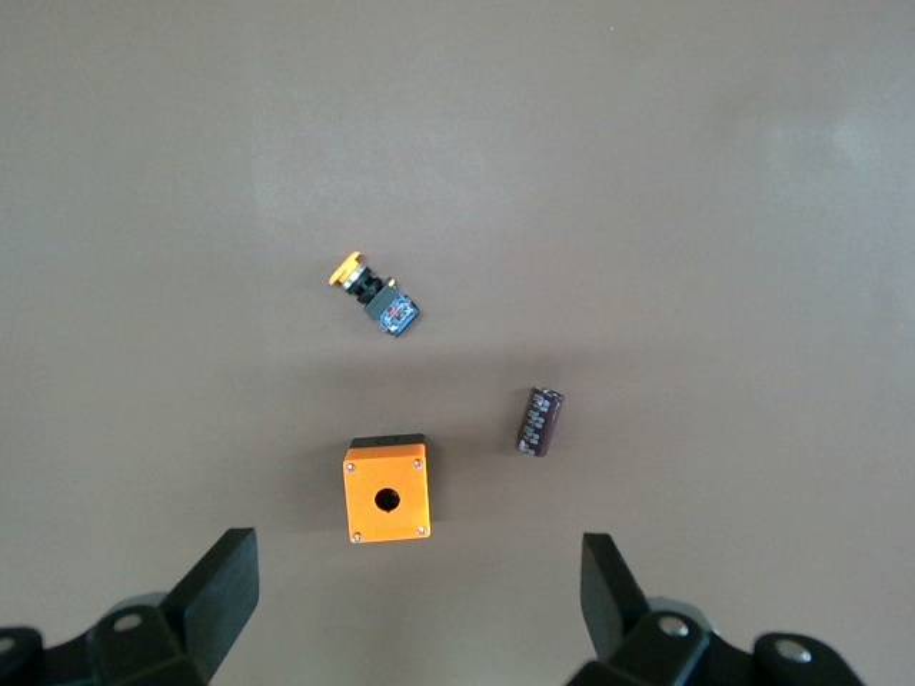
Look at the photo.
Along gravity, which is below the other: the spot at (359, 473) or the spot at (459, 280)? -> the spot at (459, 280)
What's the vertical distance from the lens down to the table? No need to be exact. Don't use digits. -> fifty-two centimetres
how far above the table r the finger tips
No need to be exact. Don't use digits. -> thirty-seven centimetres
